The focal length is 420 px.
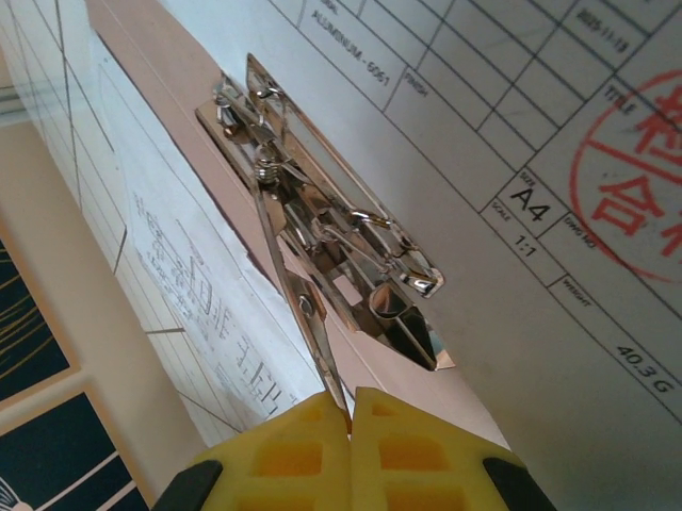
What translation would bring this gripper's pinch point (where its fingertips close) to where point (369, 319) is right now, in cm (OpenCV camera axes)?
(0.5, -2.0, 1.0)

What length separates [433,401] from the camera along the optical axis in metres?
0.108

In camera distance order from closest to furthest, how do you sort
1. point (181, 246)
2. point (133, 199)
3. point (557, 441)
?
point (557, 441) < point (181, 246) < point (133, 199)

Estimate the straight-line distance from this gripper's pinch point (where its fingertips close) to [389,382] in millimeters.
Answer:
31

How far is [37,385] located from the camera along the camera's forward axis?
60.8cm

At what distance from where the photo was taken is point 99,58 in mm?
205

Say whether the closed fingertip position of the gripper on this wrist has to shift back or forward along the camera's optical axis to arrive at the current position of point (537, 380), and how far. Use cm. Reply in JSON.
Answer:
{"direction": "back", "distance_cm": 1.8}

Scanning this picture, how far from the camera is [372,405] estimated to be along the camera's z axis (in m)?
0.082

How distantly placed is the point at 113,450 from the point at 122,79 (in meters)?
0.632

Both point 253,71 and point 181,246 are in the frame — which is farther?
point 181,246

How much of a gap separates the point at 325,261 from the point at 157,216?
0.597 ft

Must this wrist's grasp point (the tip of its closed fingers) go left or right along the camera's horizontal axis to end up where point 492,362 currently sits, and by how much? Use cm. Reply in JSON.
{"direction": "right", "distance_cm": 2.8}

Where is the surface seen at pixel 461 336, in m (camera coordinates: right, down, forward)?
(0.025, 0.016, 0.086)

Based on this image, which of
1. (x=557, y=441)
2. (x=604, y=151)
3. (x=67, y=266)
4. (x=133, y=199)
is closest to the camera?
(x=604, y=151)

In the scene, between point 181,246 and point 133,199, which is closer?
point 181,246

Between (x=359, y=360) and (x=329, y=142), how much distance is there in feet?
0.225

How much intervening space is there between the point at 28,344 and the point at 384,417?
71.4cm

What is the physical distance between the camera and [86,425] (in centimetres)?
62.6

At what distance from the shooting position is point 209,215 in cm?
17.6

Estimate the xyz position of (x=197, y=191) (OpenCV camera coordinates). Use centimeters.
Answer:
(-6.0, -2.9, 17.5)

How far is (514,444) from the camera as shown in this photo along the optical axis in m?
0.088

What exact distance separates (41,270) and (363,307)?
695 mm

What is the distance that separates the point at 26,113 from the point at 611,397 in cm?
80.7

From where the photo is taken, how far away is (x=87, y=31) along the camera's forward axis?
0.671 ft

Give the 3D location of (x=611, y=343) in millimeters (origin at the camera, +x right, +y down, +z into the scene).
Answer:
(40, 12, 62)

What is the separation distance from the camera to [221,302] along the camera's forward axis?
0.732 ft

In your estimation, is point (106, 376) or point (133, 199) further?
point (106, 376)
